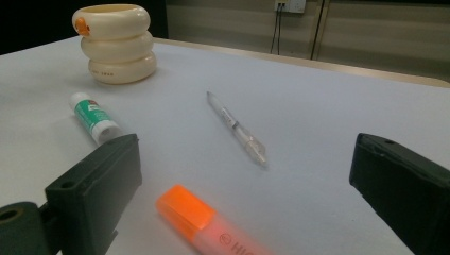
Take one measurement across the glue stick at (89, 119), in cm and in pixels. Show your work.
True size ≈ 2.4 cm
Endpoints: (83, 125), (102, 110)
Size in the image = sqrt((102 - 83)^2 + (125 - 110)^2) = 24 px
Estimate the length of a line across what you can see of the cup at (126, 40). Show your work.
True size ≈ 9.6 cm
Endpoints: (81, 48), (152, 37)
Size in the image = sqrt((152 - 81)^2 + (48 - 37)^2) = 72 px
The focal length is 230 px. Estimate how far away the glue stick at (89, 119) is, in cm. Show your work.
Distance = focal length * true size / size in the image = 230 * 2.4 / 24 = 23.0 cm
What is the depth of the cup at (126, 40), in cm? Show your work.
Distance = focal length * true size / size in the image = 230 * 9.6 / 72 = 30.7 cm
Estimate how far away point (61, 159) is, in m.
0.214
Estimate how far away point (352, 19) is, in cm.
126.1
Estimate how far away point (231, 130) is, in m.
0.249
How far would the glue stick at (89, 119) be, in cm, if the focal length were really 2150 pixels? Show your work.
Distance = focal length * true size / size in the image = 2150 * 2.4 / 24 = 215.0 cm
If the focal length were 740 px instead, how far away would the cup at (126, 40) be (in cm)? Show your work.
Distance = focal length * true size / size in the image = 740 * 9.6 / 72 = 98.7 cm
